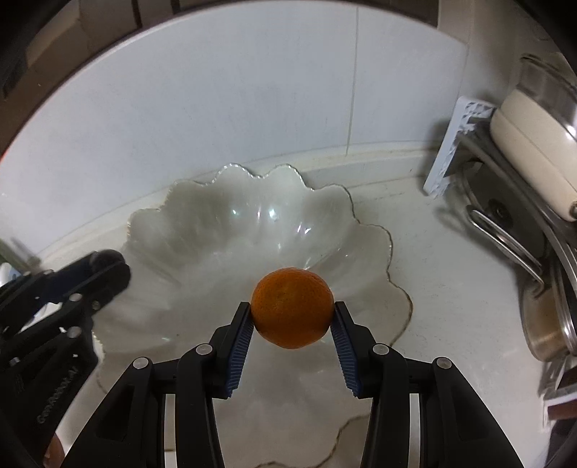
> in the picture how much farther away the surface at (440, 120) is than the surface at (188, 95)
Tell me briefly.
3 inches, approximately.
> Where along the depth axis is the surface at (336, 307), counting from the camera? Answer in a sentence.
That's 4 inches.
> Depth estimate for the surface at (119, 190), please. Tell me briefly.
About 8 inches.
